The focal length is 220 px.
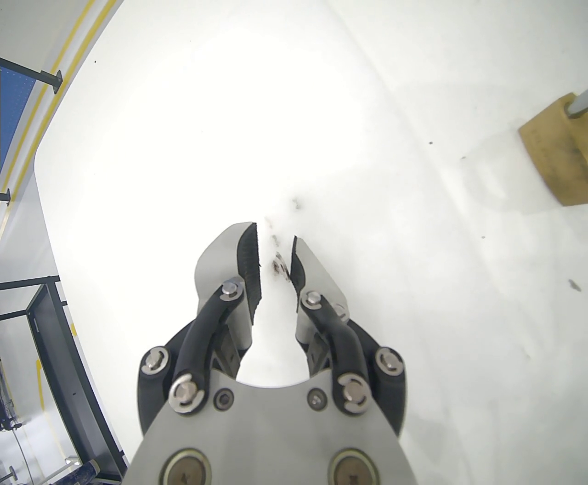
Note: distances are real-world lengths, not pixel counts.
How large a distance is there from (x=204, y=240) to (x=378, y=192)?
139 millimetres

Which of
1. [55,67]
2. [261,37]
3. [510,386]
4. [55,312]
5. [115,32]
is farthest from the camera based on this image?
[55,67]

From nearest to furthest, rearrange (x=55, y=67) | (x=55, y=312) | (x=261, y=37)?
(x=261, y=37)
(x=55, y=312)
(x=55, y=67)

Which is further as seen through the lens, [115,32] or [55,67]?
[55,67]

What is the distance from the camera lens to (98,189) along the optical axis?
0.256m

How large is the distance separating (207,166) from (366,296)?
0.158m

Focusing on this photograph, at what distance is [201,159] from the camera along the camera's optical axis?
187mm

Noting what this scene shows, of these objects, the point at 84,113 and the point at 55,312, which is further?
the point at 55,312

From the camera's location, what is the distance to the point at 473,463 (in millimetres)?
115

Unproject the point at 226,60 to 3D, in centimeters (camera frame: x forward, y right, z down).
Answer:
(17.2, -4.2, -15.0)

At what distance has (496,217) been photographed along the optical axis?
0.356ft

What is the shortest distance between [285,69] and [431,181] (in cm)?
12.5

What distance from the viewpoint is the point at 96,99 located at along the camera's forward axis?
9.87 inches

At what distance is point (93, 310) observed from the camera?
0.278 meters

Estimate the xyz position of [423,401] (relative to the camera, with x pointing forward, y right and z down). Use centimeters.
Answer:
(12.6, 8.8, 9.5)

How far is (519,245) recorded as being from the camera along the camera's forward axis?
105 millimetres

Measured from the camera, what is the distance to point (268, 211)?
0.163 meters

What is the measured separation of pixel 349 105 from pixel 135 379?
1.126 ft

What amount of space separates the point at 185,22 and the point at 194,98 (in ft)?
0.257

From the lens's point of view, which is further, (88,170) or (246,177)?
(88,170)

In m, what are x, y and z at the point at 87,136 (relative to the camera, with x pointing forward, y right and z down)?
(0.262, -0.241, -0.138)

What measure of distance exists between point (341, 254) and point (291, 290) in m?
0.044

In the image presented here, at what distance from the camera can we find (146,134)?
21.5cm
